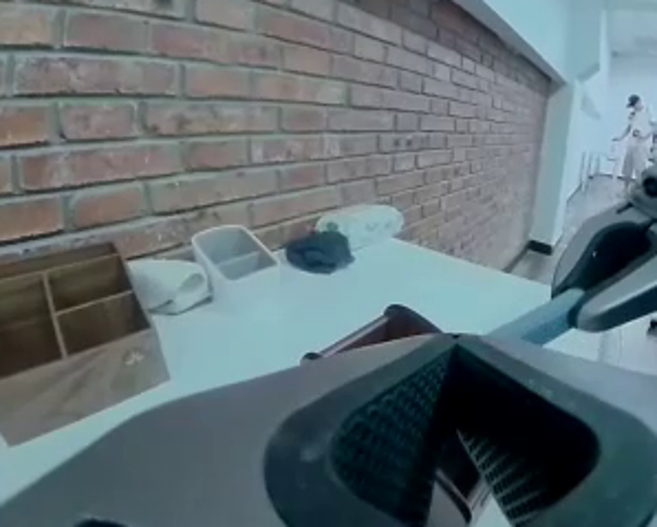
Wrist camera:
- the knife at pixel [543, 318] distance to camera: 182 millimeters
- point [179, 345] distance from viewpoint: 450 millimeters
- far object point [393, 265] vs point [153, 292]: point [393, 265]
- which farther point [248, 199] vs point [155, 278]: point [248, 199]
